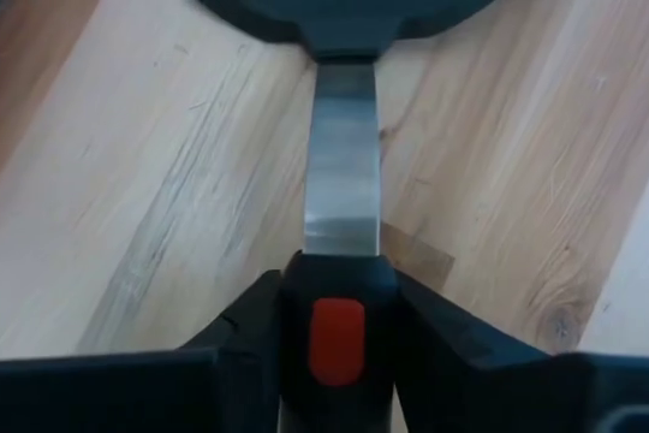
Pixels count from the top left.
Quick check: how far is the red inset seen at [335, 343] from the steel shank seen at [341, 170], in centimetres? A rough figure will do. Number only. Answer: 4
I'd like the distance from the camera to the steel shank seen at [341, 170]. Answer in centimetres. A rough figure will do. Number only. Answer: 9
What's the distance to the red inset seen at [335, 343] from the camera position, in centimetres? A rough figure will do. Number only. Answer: 8
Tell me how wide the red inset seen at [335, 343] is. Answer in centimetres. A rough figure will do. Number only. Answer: 1
